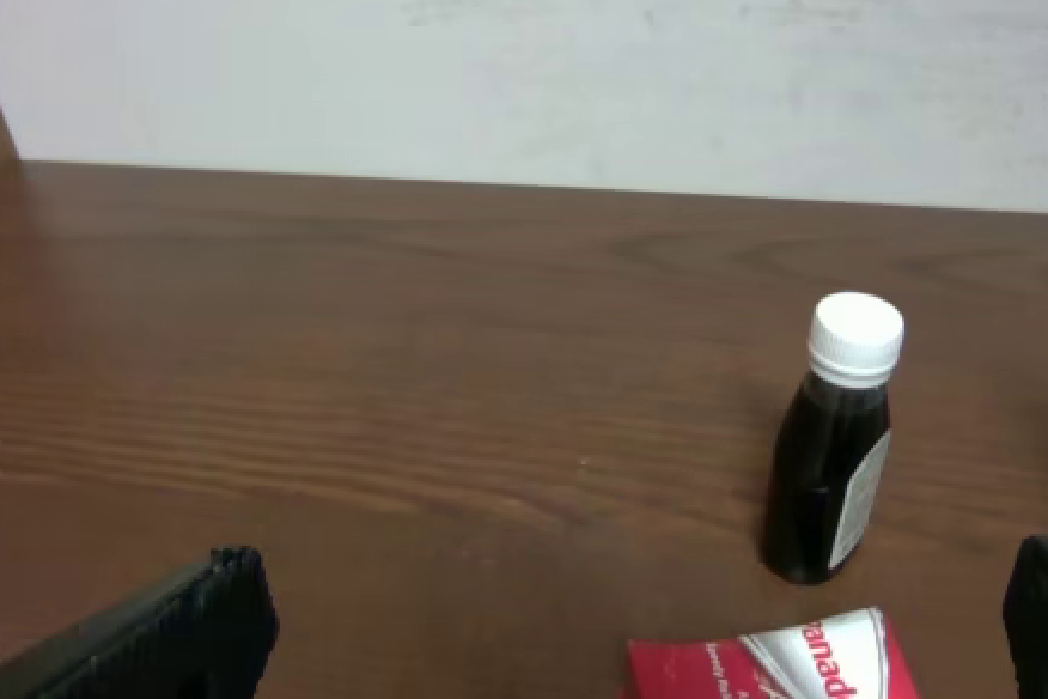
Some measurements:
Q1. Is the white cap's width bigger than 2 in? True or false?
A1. false

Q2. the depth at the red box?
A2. approx. 9.0 in

